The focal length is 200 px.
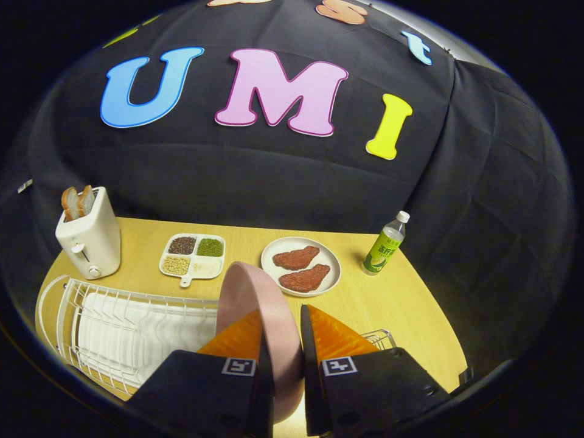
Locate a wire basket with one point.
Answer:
(381, 336)

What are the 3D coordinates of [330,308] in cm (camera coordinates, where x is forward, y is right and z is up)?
(37.5, 8.1, -21.4)

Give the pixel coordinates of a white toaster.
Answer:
(89, 239)

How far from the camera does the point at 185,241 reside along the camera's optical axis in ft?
1.43

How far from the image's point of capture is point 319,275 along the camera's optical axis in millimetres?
434

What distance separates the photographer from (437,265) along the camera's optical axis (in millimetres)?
724

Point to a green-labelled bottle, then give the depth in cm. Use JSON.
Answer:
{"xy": [384, 246], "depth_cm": 43.7}

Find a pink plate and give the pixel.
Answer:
(250, 297)

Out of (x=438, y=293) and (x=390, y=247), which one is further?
(x=438, y=293)

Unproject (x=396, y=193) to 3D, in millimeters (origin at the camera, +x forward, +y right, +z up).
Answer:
(779, 453, 133)

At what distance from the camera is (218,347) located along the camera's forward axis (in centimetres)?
7.6

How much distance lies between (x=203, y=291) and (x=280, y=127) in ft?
1.60

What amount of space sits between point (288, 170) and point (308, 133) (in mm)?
138

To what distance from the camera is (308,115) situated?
47.7cm

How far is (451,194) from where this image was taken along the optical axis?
0.66 meters

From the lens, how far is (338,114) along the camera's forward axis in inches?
19.62

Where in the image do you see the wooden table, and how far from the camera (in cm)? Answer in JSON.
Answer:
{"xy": [412, 303], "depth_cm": 41.6}

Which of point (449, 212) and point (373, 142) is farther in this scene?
point (449, 212)

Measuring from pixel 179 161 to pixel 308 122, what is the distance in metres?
0.37

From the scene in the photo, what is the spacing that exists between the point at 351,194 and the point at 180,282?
2.026 feet

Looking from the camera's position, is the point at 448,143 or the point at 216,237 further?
the point at 448,143

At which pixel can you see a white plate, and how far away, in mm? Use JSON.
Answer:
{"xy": [331, 269], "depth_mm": 463}

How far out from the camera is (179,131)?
408mm
